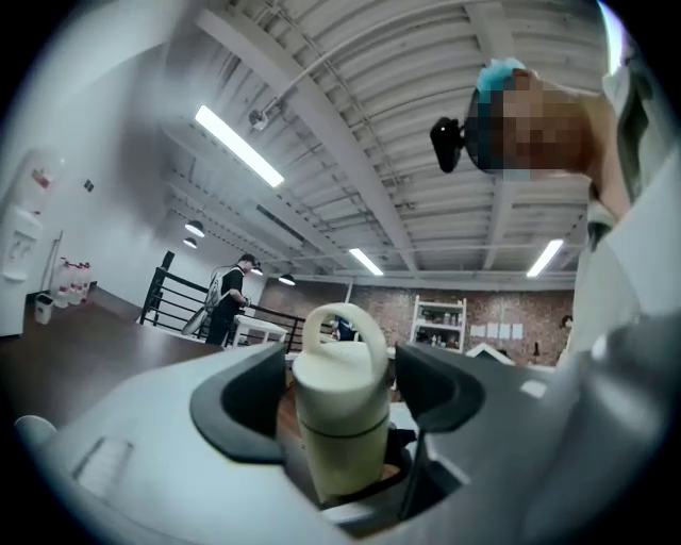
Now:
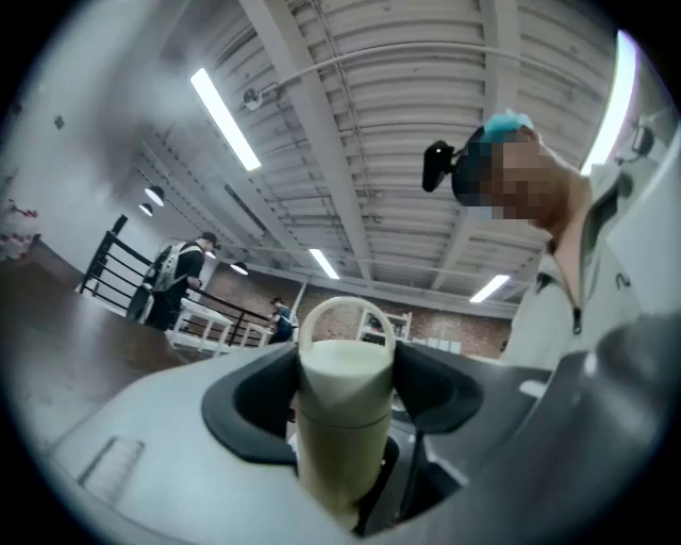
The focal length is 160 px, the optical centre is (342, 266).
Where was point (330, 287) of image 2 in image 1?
[377, 285]
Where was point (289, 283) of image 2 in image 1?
[336, 287]
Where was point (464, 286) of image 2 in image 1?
[517, 261]
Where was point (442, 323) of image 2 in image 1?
[500, 305]
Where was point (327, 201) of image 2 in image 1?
[356, 199]
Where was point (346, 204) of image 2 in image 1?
[375, 198]
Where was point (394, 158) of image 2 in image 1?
[412, 138]
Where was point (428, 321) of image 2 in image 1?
[485, 306]
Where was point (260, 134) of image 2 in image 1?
[276, 151]
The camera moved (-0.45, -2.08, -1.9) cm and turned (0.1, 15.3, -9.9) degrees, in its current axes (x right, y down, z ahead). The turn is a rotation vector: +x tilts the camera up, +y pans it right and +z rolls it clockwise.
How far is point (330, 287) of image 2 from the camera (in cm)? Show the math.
Match in image 1: (377, 285)
Lens distortion: small
Without the rotation = (377, 285) rotated by (-0.1, -15.3, 9.9) degrees = (330, 287)
Disparity in x = 330 - 330 = 0 px, too small to triangulate
Depth by eye ~ 447.2 cm
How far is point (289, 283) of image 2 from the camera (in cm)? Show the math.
Match in image 1: (336, 287)
Lens distortion: small
Without the rotation = (336, 287) rotated by (-0.1, -15.3, 9.9) degrees = (288, 283)
Disparity in x = 288 - 289 = -1 px, too small to triangulate
Depth by eye ~ 471.7 cm
